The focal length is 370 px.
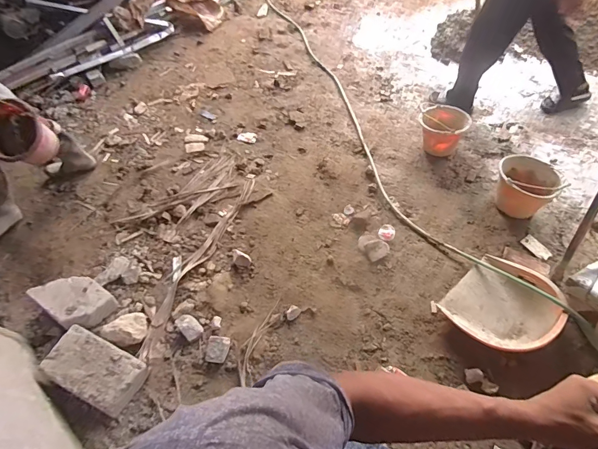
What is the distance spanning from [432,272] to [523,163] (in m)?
0.72

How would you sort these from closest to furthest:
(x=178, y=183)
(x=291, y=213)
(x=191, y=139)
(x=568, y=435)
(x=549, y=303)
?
(x=568, y=435) → (x=549, y=303) → (x=291, y=213) → (x=178, y=183) → (x=191, y=139)

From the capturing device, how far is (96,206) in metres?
2.15

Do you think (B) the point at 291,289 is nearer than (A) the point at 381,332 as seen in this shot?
No

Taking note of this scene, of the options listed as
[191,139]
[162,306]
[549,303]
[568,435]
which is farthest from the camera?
[191,139]

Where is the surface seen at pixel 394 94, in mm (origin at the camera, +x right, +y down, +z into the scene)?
(670, -910, 2507)

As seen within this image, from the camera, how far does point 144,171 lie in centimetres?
225.1

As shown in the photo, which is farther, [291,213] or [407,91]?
[407,91]

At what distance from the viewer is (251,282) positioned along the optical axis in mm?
1775

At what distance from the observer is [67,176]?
2294 millimetres

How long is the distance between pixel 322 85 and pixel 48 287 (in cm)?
198.9

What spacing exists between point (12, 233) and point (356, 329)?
6.132ft

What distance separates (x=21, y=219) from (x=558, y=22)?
3040mm

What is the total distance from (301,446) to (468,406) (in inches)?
10.23

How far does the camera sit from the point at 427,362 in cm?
143.2

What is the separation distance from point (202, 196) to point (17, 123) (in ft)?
2.73

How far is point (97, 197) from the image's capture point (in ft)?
7.17

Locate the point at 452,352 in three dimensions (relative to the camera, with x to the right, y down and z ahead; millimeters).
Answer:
(618, 515, 1416)

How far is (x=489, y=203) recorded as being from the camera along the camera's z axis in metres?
1.83

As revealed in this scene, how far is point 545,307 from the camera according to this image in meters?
1.42

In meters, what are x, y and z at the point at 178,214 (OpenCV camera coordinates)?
(-0.630, -0.054, 2.063)

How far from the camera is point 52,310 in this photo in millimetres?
1671

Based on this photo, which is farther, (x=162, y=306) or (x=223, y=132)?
(x=223, y=132)
